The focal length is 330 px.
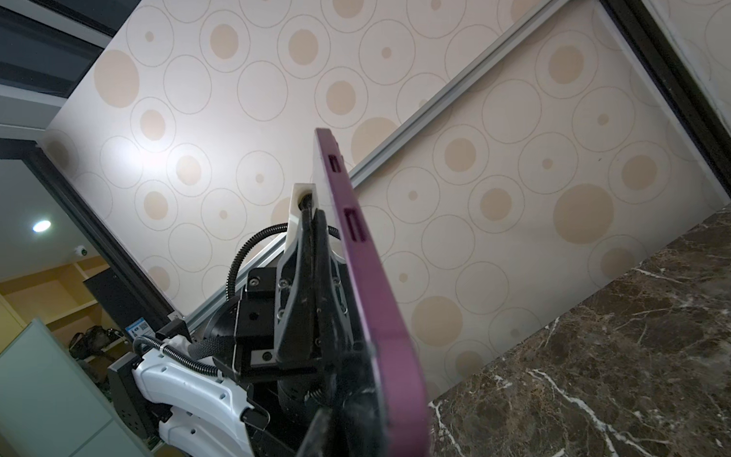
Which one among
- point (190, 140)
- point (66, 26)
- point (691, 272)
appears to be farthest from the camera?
point (66, 26)

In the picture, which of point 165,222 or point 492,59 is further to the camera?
point 165,222

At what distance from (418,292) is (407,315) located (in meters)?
0.054

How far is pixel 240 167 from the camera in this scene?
66.3 cm

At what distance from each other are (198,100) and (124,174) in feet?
0.743

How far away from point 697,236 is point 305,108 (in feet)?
2.249

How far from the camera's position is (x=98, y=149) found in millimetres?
690

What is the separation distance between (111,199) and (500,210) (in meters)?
0.813

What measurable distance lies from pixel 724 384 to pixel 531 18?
53.4 centimetres

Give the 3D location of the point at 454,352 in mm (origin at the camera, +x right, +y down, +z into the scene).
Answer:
(186, 243, 680)

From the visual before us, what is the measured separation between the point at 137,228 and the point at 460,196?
27.01 inches

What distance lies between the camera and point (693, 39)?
497mm

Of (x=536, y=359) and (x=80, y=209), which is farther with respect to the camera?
(x=80, y=209)

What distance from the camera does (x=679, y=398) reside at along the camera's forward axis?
348mm

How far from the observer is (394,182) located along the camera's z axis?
25.39 inches

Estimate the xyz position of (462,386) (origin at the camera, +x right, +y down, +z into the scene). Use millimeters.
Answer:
(183, 279, 609)

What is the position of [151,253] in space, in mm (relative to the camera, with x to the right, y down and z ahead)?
(-471, 52, 715)

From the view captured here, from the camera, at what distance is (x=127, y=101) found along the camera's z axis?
2.187ft

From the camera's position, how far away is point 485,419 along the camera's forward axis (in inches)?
19.95

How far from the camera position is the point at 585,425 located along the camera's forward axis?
1.284 ft

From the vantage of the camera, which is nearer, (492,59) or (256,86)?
(492,59)

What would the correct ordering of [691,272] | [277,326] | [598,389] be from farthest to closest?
1. [691,272]
2. [598,389]
3. [277,326]

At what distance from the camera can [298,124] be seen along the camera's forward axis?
0.638 metres
